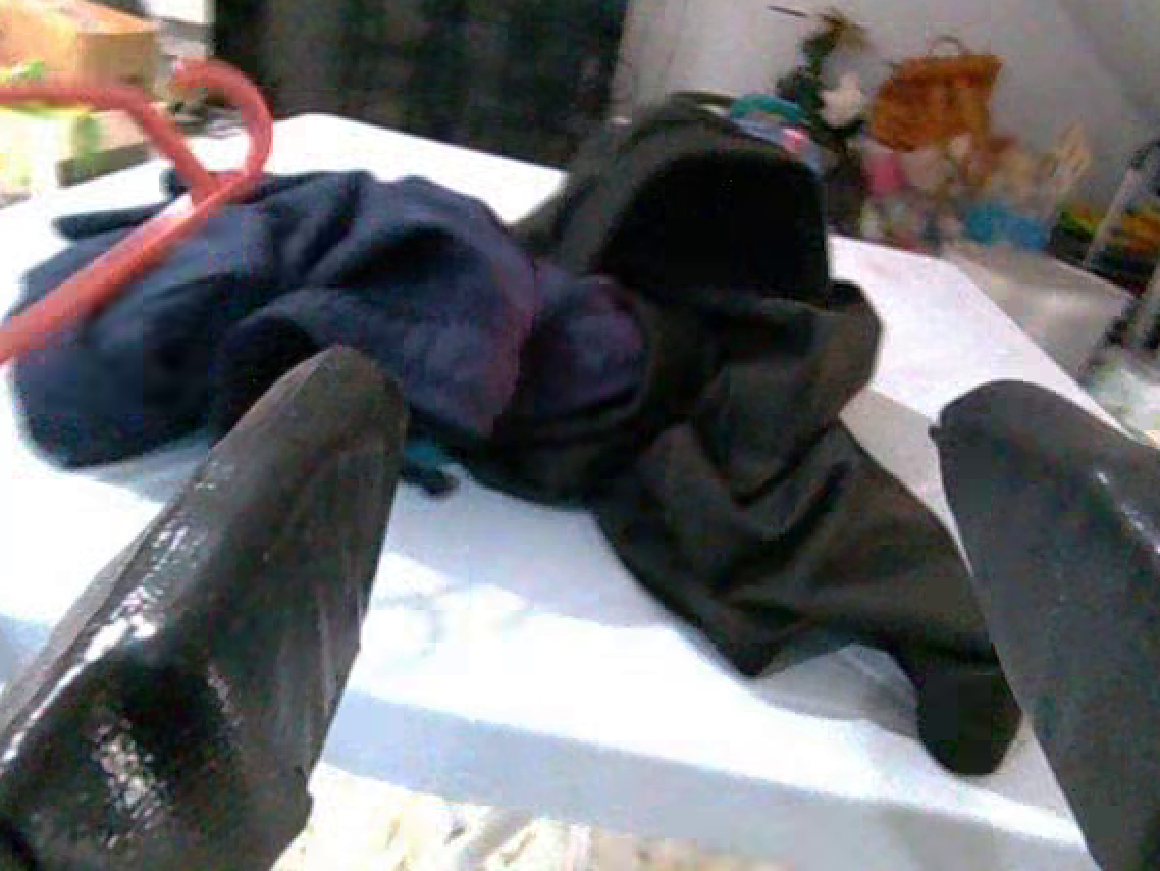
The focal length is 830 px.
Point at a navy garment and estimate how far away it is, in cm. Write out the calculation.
Location: (402, 270)
Endpoints: (79, 326), (623, 295)
Apparent size = sqrt((623 - 79)**2 + (326 - 295)**2) = 545 px
Real size ~ 20.7 cm
Distance from the camera = focal length * real size / apparent size = 830 * 20.7 / 545 = 31.5 cm
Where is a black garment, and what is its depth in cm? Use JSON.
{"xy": [751, 513], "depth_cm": 29.7}
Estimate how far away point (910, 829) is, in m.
0.259
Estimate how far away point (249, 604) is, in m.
0.061
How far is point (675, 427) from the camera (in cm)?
32.8
